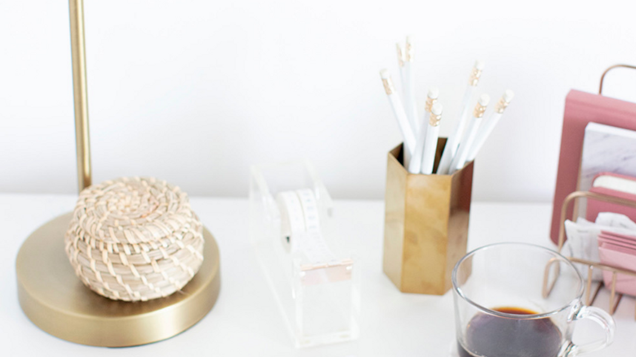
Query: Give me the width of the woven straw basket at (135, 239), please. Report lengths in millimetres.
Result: 100 millimetres
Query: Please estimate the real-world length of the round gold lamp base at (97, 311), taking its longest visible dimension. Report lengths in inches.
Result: 5.7 inches
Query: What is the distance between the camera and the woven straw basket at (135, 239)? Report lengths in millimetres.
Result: 792 millimetres
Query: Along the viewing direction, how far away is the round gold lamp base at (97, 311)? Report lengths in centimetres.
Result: 81.4 centimetres
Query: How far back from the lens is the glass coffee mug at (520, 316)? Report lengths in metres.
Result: 0.742 metres
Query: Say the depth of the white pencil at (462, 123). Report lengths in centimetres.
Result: 85.5 centimetres
